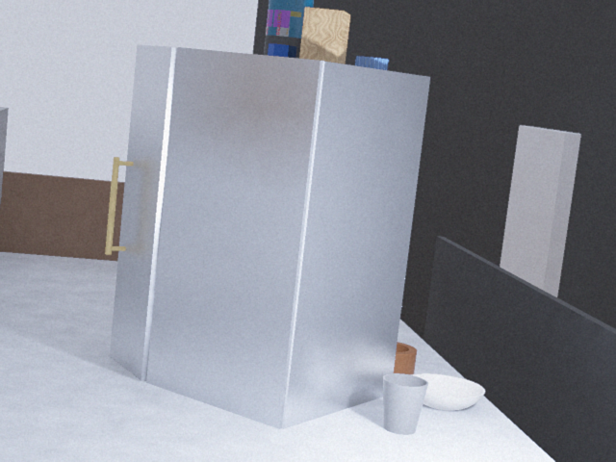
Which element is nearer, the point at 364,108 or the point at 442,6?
the point at 364,108

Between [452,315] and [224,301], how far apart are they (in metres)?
1.264

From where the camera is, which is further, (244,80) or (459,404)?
(459,404)

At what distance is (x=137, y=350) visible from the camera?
1800mm

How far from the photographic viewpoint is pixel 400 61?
20.313 feet

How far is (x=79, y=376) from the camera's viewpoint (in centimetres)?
177.4

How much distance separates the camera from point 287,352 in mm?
1605

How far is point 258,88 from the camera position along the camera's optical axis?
161.5 cm

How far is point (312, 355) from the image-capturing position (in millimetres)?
1653

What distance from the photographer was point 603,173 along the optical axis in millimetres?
5136

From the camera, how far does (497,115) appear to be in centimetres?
564.2

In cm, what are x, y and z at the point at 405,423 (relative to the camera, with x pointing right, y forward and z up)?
(15.2, 165.6, -30.1)

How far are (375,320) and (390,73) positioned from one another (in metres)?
0.415

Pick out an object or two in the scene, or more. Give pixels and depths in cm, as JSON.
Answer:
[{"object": "block", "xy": [324, 35], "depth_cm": 161.3}, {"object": "bowl", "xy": [450, 389], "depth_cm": 189.6}]

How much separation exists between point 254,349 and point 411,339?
0.752 metres

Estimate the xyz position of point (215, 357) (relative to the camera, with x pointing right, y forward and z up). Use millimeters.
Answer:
(-148, 1690, -201)

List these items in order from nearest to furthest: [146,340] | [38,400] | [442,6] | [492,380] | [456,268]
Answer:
1. [38,400]
2. [146,340]
3. [492,380]
4. [456,268]
5. [442,6]

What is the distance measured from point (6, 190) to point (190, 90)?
4.092 feet
